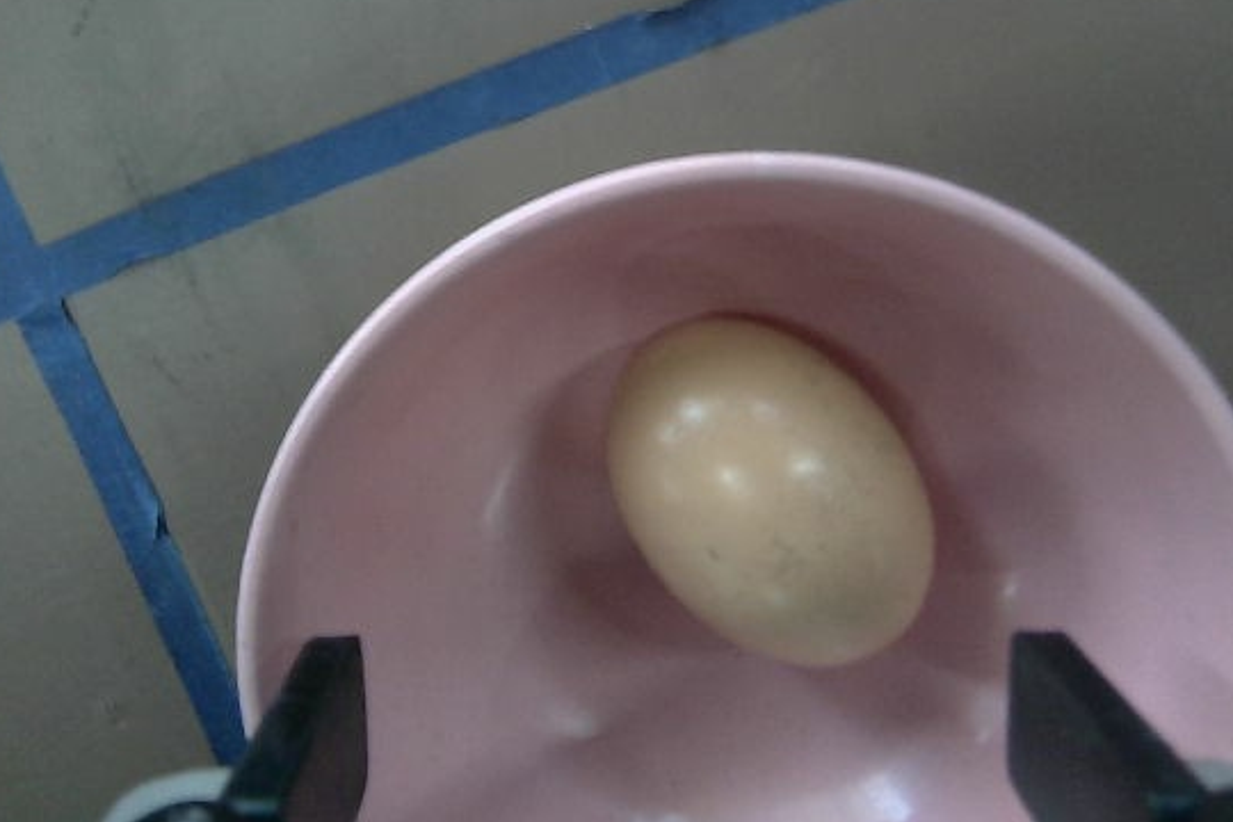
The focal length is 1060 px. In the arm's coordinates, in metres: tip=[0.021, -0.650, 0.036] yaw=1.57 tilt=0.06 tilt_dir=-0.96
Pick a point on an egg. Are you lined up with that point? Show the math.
Egg: at (766, 482)
Where the gripper would land: (675, 589)
Gap right in the picture ≈ 0.013 m
Gap up in the picture ≈ 0.027 m
Picture right, in the arm's axes = (cos(yaw), sin(yaw)) = (cos(1.57), sin(1.57)) = (0.001, 1.000)
Picture up, in the arm's axes = (-sin(yaw), cos(yaw)) = (-1.000, 0.001)
Move = gap right × picture right + gap up × picture up = 0.013 × (0.001, 1.000) + 0.027 × (-1.000, 0.001) = (-0.027, 0.013) m
Target = tip + move = (0.021, -0.650) + (-0.027, 0.013) = (-0.006, -0.637) m
Length of the move = √((-0.027)² + 0.013²) = 0.030 m
Lined up (within 0.02 m)? 0.030 ≥ 0.02, so no
